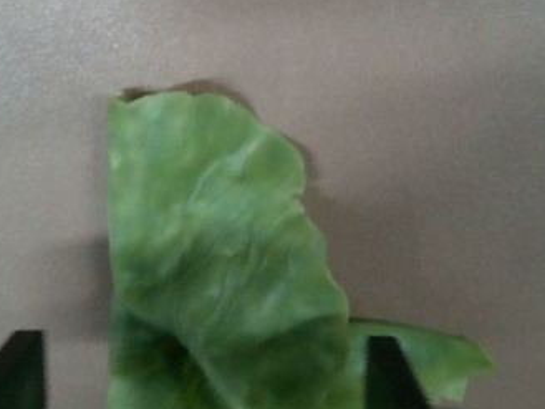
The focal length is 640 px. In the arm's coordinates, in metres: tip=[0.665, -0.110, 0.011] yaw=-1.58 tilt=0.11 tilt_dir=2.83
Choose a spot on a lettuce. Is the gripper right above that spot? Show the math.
Lettuce: at (216, 307)
Going straight down, the gripper lands at: (205, 373)
Error right in the image ~ 0.003 m
Error up in the image ~ 0.018 m
Image right, in the arm's axes = (cos(yaw), sin(yaw)) = (cos(-1.58), sin(-1.58)) = (-0.009, -1.000)
Image up, in the arm's axes = (-sin(yaw), cos(yaw)) = (1.000, -0.009)
Move = error right * image right + error up * image up = 0.003 * (-0.009, -1.000) + 0.018 * (1.000, -0.009) = (0.018, -0.003) m
Goal = tip + move = (0.665, -0.110) + (0.018, -0.003) = (0.683, -0.113) m
Distance to move = sqrt(0.018**2 + (-0.003)**2) = 0.018 m
Lined up (within 0.02 m)? 0.018 < 0.02, so yes
